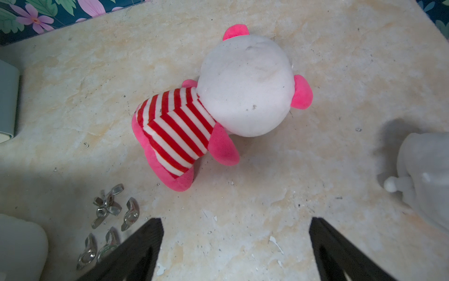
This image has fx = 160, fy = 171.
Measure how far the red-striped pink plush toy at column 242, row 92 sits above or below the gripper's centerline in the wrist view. The red-striped pink plush toy at column 242, row 92 is 5.7 centimeters up.
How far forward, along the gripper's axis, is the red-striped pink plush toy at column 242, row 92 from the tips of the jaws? Looks like 8.7 centimeters.
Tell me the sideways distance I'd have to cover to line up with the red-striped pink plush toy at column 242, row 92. That's 1.0 centimeters right.
